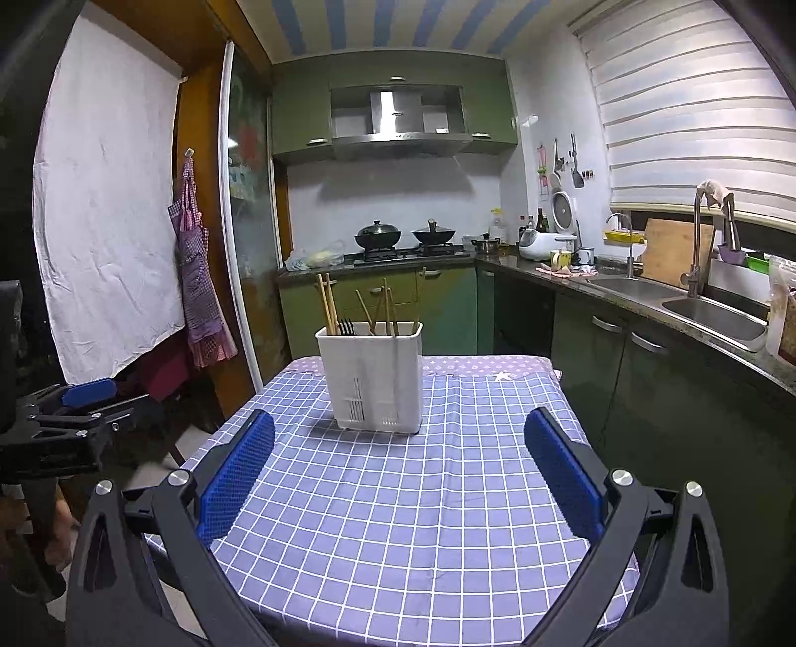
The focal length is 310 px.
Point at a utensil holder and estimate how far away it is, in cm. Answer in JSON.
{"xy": [374, 376], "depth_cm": 41.6}
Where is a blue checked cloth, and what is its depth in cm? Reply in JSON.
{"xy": [438, 535], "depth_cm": 26.5}
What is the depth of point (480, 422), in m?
0.447
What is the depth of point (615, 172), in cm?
117.2
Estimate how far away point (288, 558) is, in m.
0.238
